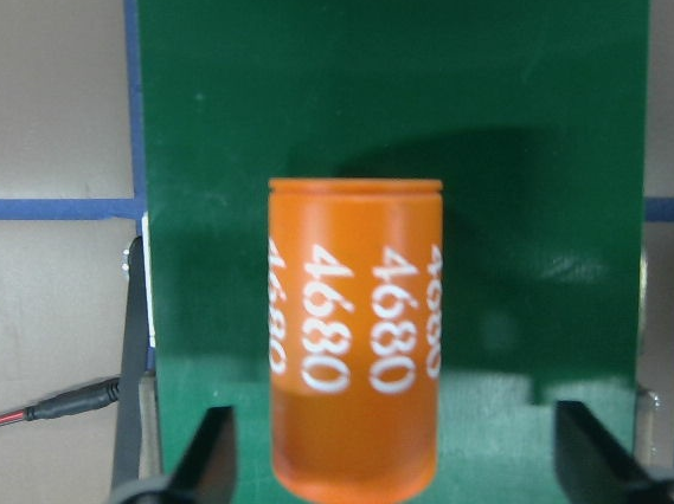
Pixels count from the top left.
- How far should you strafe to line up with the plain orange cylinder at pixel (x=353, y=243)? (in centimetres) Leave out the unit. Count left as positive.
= +1.1
